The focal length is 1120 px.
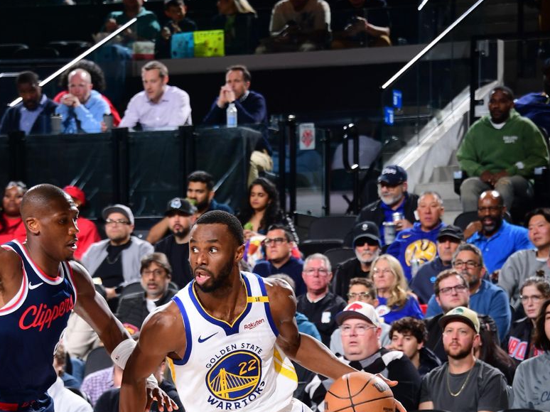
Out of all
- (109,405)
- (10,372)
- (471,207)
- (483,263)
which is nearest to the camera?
(10,372)

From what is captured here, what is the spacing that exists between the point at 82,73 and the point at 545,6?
20.0ft

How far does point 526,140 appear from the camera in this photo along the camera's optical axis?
11955 mm

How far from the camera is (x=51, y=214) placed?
548 cm

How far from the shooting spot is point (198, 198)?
11.4 meters

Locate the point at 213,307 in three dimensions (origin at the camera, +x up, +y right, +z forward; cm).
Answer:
(-49, -30, 543)

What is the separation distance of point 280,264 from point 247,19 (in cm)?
692

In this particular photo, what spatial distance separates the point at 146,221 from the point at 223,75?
552 cm

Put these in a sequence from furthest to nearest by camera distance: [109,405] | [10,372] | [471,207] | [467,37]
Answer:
[467,37], [471,207], [109,405], [10,372]

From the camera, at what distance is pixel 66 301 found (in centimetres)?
559

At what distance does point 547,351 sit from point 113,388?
3117mm

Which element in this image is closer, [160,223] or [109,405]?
[109,405]

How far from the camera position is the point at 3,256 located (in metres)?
5.30

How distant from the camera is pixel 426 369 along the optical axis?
847cm

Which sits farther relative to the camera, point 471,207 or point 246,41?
point 246,41

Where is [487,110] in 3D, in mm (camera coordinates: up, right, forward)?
(1156, 2565, 13556)

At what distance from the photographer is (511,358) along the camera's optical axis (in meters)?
8.46

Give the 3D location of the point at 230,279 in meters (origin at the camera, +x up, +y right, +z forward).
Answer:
(-0.35, -0.21, 5.41)

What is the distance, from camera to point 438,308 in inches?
361

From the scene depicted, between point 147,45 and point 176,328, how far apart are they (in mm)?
11683

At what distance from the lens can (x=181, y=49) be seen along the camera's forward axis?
17.0 m

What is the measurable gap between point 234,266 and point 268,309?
28 cm

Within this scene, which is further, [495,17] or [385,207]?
[495,17]
